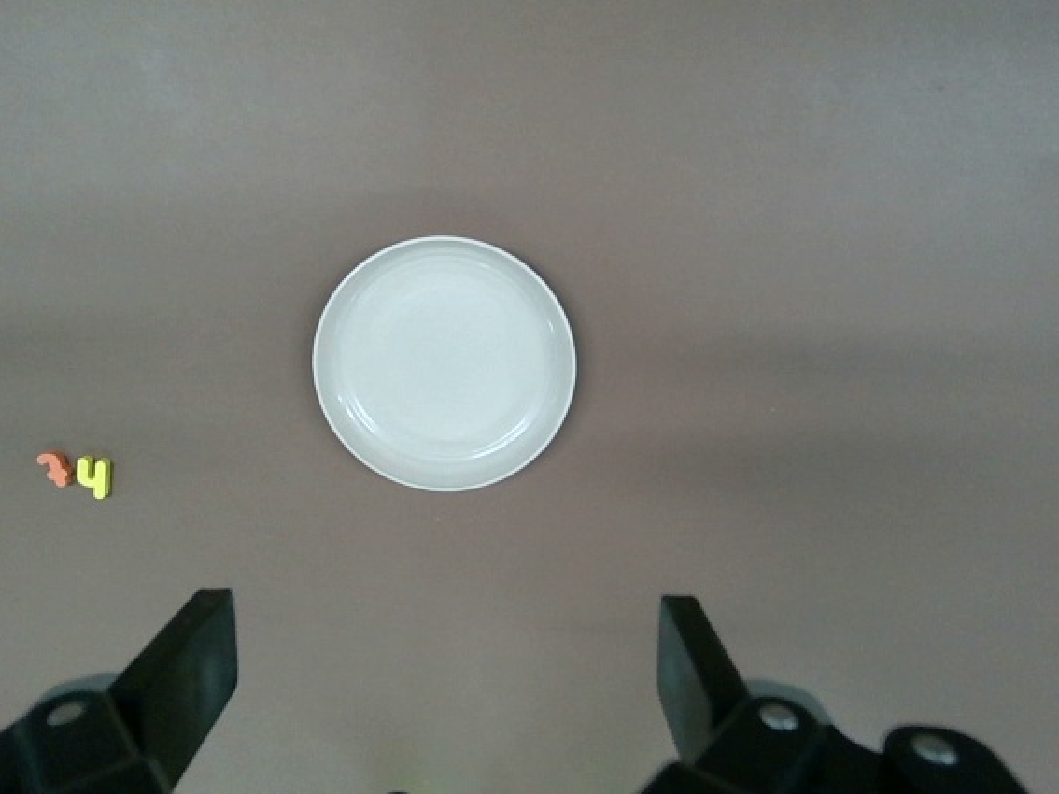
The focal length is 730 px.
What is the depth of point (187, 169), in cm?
54.1
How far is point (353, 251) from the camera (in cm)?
55.4
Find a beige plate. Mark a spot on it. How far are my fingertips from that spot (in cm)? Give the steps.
Where the fingertips would meet: at (454, 611), depth ≈ 16.4 cm
Beige plate: at (443, 363), depth ≈ 56.7 cm
Forward = object depth - fingertip depth = 56.7 - 16.4 = 40.3 cm
Right of the fingertips ≈ -3.5 cm
Down from the fingertips ≈ -4.8 cm
Total distance = sqrt(forward^2 + right^2 + down^2) = sqrt(40.3^2 + (-3.5)^2 + (-4.8)^2) = 40.7 cm
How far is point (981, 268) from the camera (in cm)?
54.9
